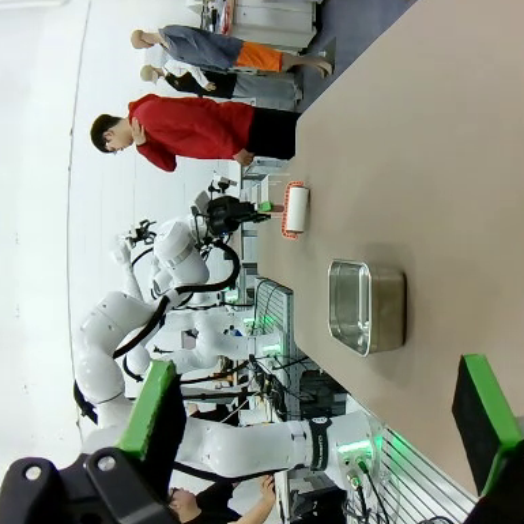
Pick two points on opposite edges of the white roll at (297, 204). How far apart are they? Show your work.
Physical span ≈ 10.4 cm
Edges: (294, 232), (299, 187)
Span in the image = √((299 - 294)² + (232 - 187)²) = 45 px
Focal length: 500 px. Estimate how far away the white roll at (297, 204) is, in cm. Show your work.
Depth = focal length · physical span / span in the image = 500 · 10.4 / 45 = 115.6 cm
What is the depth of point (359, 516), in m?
1.102
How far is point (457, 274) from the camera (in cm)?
52.4
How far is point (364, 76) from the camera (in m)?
0.797
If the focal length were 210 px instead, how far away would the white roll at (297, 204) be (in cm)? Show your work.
Depth = focal length · physical span / span in the image = 210 · 10.4 / 45 = 48.5 cm
